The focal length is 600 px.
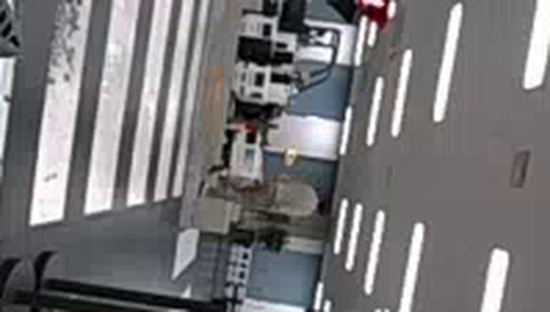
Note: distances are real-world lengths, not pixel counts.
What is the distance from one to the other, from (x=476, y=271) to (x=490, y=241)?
29.2 centimetres

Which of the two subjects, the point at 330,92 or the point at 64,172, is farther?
the point at 330,92

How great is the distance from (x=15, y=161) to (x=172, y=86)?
2785 millimetres

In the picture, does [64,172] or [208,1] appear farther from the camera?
[208,1]

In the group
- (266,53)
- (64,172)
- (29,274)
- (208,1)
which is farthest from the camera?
(266,53)

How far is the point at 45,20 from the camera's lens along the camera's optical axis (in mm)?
2398

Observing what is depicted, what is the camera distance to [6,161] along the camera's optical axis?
86.02 inches

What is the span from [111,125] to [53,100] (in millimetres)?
902

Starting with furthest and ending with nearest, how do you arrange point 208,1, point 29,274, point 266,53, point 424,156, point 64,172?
point 266,53 → point 424,156 → point 208,1 → point 64,172 → point 29,274

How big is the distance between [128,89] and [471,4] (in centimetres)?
387.5

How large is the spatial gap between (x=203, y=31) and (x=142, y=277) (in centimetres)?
262.9

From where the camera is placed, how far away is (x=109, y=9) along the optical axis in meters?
3.15

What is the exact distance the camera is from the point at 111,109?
3.42 metres

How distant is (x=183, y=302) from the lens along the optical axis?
8.618ft

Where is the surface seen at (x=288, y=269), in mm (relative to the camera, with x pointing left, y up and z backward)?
(-218, -1902, -9898)

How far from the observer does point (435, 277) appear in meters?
5.65

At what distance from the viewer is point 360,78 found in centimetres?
973.0

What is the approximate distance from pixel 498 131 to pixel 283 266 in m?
5.76

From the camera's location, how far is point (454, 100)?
6.10 metres

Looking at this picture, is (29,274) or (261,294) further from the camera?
(261,294)

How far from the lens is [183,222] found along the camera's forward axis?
6381 millimetres

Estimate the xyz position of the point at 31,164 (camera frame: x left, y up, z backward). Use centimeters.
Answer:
(99.6, -3.4, -239.4)

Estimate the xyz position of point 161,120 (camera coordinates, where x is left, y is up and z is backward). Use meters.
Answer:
(0.899, 0.277, -4.725)
